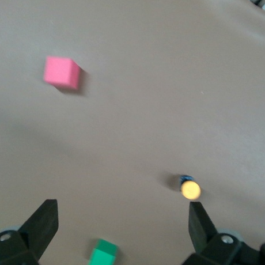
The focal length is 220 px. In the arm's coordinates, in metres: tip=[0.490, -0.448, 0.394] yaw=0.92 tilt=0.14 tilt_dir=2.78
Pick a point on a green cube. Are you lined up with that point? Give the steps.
Green cube: at (103, 253)
Where the gripper would land: (140, 161)
Offset right in the picture ≈ -0.086 m
Offset up in the picture ≈ -0.207 m
Picture right, in the arm's axes = (cos(yaw), sin(yaw)) = (cos(0.92), sin(0.92)) = (0.606, 0.796)
Picture up, in the arm's axes = (-sin(yaw), cos(yaw)) = (-0.796, 0.606)
Move = offset right × picture right + offset up × picture up = -0.086 × (0.606, 0.796) + (-0.207) × (-0.796, 0.606) = (0.113, -0.194) m
New position = tip + move = (0.490, -0.448) + (0.113, -0.194) = (0.603, -0.642) m
Length of the move = √(0.113² + (-0.194)²) = 0.225 m
Lined up (within 0.02 m)? 0.225 ≥ 0.02, so no
